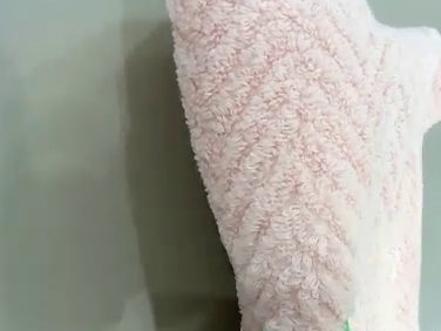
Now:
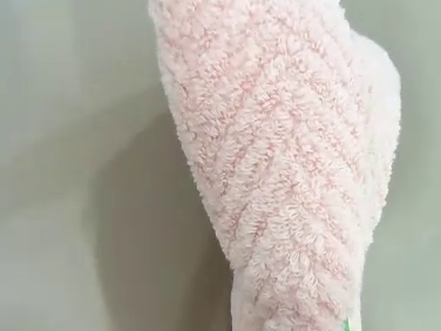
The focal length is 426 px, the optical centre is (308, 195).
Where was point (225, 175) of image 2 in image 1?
moved
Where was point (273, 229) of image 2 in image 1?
moved
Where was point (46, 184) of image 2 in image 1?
out of view
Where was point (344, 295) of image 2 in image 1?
moved
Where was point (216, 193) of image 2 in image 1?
moved
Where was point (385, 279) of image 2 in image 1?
out of view
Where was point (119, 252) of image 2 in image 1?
out of view
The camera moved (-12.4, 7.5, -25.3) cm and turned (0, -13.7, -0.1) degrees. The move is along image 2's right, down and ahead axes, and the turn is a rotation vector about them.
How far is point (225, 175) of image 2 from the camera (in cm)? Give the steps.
Match in image 1: it moved, so can't triangulate
Depth: about 11.8 cm
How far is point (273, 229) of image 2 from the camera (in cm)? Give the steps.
Match in image 1: it moved, so can't triangulate
Depth: about 11.8 cm
